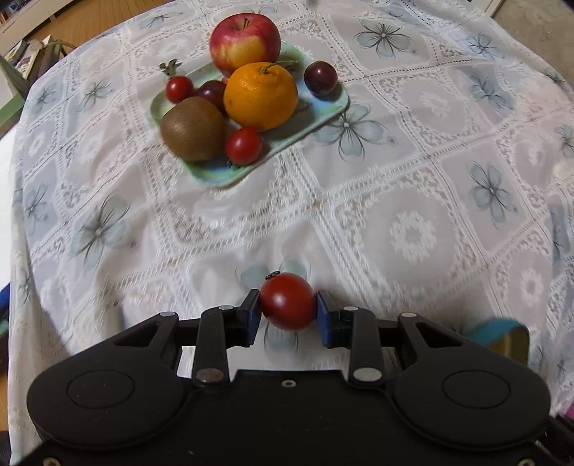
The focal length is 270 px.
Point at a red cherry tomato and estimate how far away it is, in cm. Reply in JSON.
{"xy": [288, 300], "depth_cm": 13.6}
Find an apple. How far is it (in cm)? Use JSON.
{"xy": [244, 39], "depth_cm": 19.8}
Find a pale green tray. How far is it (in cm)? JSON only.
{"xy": [324, 115], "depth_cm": 25.7}
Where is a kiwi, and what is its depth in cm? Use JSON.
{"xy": [192, 129], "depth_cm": 20.2}
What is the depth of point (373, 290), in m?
0.21
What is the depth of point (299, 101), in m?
0.26
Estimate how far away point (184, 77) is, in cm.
23.0
